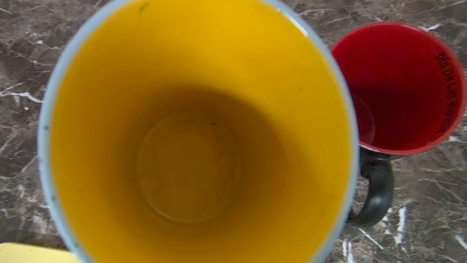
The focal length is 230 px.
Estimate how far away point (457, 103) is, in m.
0.168
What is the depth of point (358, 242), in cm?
25.4
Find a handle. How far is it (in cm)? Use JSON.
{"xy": [375, 162], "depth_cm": 17.6}
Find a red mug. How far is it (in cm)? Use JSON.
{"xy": [402, 70], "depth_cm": 20.7}
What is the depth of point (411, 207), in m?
0.255
